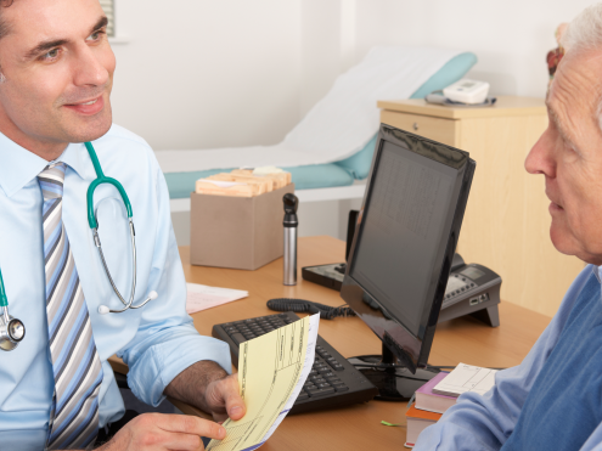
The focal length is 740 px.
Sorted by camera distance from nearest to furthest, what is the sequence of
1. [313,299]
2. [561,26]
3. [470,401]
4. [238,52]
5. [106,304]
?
1. [470,401]
2. [106,304]
3. [313,299]
4. [561,26]
5. [238,52]

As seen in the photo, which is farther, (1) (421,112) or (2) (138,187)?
(1) (421,112)

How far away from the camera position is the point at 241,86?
509cm

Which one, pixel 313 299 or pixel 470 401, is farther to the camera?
pixel 313 299

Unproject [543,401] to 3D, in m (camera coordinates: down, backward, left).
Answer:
(0.21, -0.86, -0.29)

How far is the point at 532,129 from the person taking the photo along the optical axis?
288 centimetres

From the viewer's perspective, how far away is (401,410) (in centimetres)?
125

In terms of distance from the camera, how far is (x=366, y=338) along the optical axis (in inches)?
61.9

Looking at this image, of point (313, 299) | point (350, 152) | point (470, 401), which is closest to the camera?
point (470, 401)

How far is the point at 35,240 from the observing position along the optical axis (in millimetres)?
1292

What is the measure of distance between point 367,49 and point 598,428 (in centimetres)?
418

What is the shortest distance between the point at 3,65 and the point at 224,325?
69 cm

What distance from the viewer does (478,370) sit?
1275mm

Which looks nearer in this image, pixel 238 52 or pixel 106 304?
pixel 106 304

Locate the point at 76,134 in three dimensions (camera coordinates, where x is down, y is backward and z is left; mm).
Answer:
(-155, -1290, 380)

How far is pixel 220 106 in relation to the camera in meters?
5.05

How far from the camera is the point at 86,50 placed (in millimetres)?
1285

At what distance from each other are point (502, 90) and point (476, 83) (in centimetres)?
59

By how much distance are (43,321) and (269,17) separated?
4099mm

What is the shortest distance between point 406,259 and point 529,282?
6.21 ft

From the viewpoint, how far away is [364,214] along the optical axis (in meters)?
1.49

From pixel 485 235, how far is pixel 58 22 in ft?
6.67

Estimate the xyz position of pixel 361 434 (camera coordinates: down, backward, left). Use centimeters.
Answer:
(33, -117, -10)
